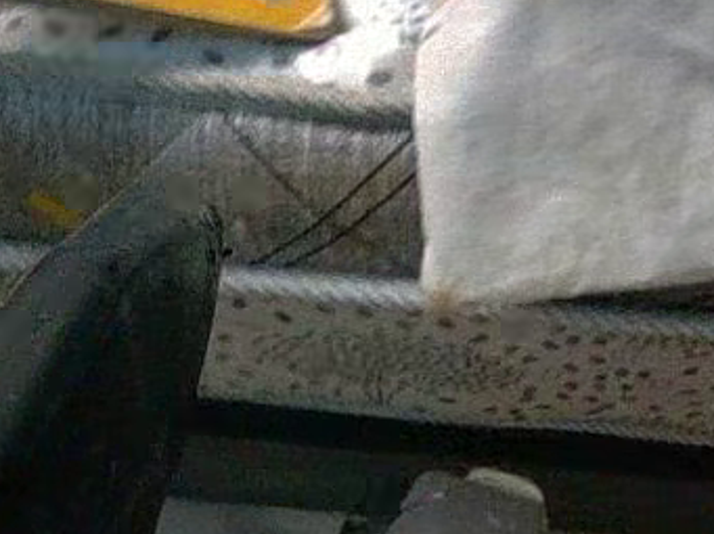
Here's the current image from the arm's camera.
**Question:** Could you figure out which of the spot at (101, 413) and the spot at (587, 313) is farther away?
**Answer:** That would be the spot at (587, 313).

**Question:** How far is the spot at (250, 153) from where the picture was taken?
**Answer:** Estimated at 25.4 centimeters.

**Question:** How far off is the spot at (587, 313) from the spot at (633, 63)?
**Answer:** Close to 9.1 centimeters.

**Question:** Depth estimate for the spot at (633, 63), please.
**Answer:** Depth: 20.0 centimeters.

**Question:** What's the depth to the spot at (514, 331)?
**Answer:** The depth is 30.6 centimeters.

**Question:** Say the depth of the spot at (331, 202).
**Answer:** Looks like 25.9 centimeters.

